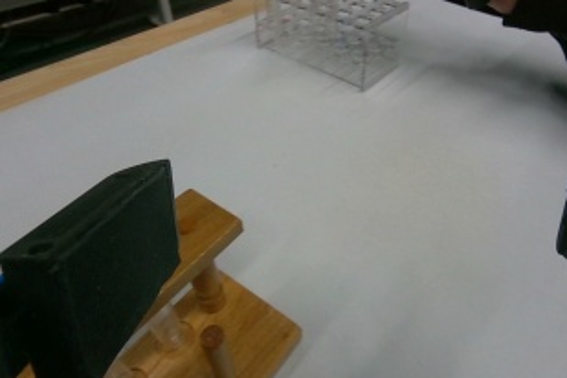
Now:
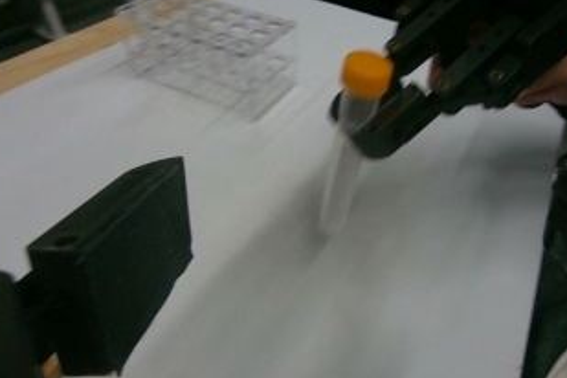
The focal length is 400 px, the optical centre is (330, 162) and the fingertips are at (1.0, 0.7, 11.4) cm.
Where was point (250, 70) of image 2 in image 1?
[364, 45]
